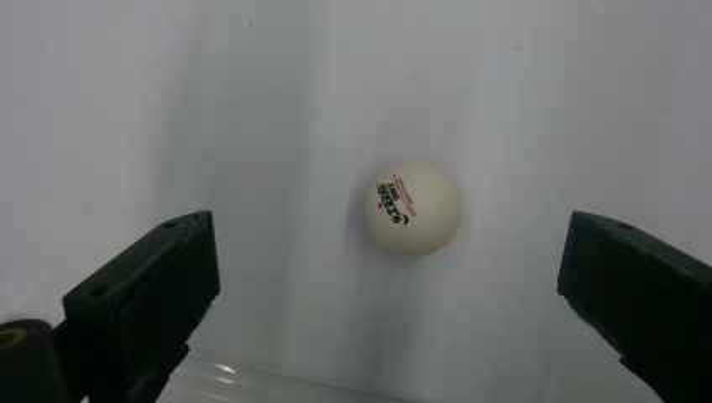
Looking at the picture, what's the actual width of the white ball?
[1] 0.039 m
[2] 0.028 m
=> 1
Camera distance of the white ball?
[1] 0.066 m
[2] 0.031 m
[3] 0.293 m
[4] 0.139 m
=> 4
